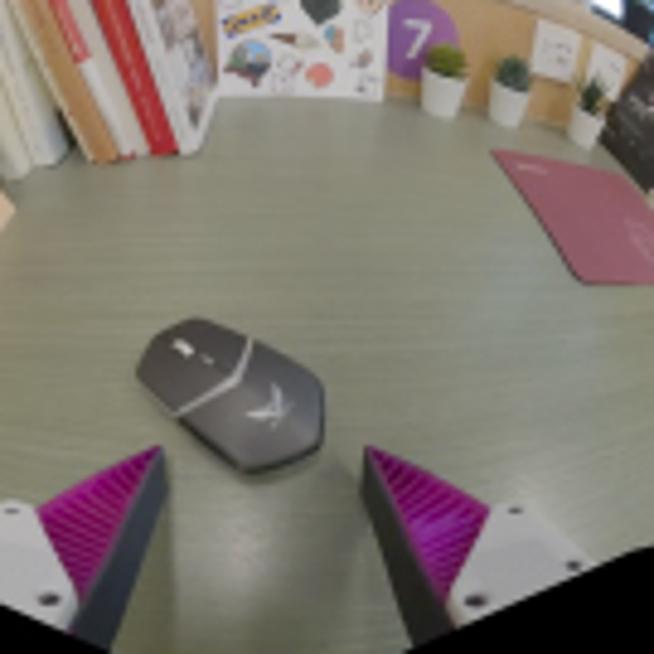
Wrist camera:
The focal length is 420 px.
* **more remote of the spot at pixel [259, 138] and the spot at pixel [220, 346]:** the spot at pixel [259, 138]
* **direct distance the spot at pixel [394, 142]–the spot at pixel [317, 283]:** 17.9 cm
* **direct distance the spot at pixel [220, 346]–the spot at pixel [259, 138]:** 21.8 cm
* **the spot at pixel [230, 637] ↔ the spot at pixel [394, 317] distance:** 16.5 cm
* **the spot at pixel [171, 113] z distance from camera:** 26.7 cm
